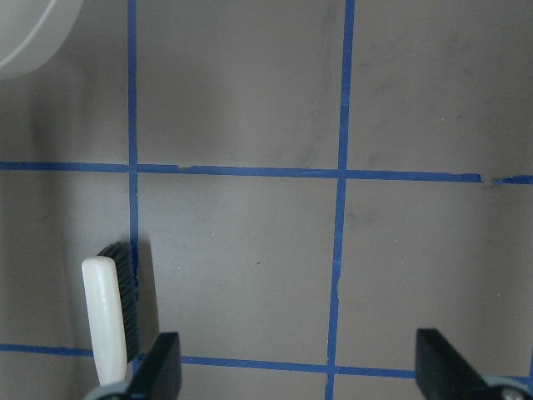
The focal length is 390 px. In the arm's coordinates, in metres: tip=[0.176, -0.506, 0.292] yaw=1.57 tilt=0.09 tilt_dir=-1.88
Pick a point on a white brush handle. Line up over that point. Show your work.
White brush handle: at (101, 282)
Where the gripper would land: (300, 232)
Error right in the image: about -0.216 m
Error up in the image: about -0.045 m
Image right, in the arm's axes = (cos(yaw), sin(yaw)) = (cos(1.57), sin(1.57)) = (0.001, 1.000)
Image up, in the arm's axes = (-sin(yaw), cos(yaw)) = (-1.000, 0.001)
Move = error right * image right + error up * image up = -0.216 * (0.001, 1.000) + (-0.045) * (-1.000, 0.001) = (0.045, -0.216) m
New position = tip + move = (0.176, -0.506) + (0.045, -0.216) = (0.221, -0.722) m
Distance to move = sqrt(0.045^2 + (-0.216)^2) = 0.221 m
Lined up to begin with (within 0.02 m)? 0.221 >= 0.02, so no
